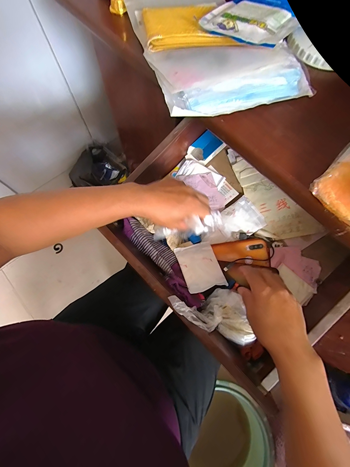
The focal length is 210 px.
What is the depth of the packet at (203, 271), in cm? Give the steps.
Endpoints: (191, 245), (208, 289)
Physical span: about 8.8 cm
Apparent span = sqrt((208 - 191)^2 + (289 - 245)^2) = 47 px
Distance = focal length * physical span / apparent span = 210 * 8.8 / 47 = 39.3 cm
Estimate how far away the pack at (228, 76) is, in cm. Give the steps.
Endpoints: (158, 83), (308, 77)
Physical span: about 20.9 cm
Apparent span = sqrt((308 - 158)^2 + (83 - 77)^2) = 150 px
Distance = focal length * physical span / apparent span = 210 * 20.9 / 150 = 29.3 cm
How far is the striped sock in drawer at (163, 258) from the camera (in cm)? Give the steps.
Endpoints: (128, 218), (201, 306)
Physical span: about 20.9 cm
Apparent span = sqrt((201 - 128)^2 + (306 - 218)^2) = 114 px
Distance = focal length * physical span / apparent span = 210 * 20.9 / 114 = 38.5 cm
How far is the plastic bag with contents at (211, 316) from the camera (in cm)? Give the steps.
Endpoints: (168, 298), (255, 337)
Physical span: about 15.3 cm
Apparent span = sqrt((255 - 168)^2 + (337 - 298)^2) = 95 px
Distance = focal length * physical span / apparent span = 210 * 15.3 / 95 = 33.8 cm
